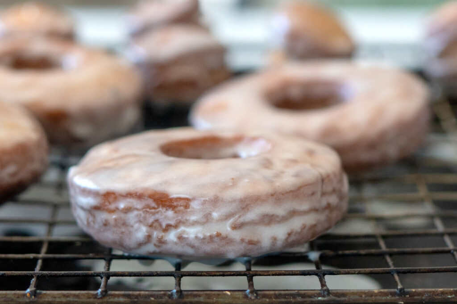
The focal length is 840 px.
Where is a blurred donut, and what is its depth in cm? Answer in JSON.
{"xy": [327, 108], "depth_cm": 37.2}
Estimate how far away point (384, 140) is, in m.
0.330
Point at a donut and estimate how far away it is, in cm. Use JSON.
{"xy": [206, 191], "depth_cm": 24.6}
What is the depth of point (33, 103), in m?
0.340
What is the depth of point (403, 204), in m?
0.328
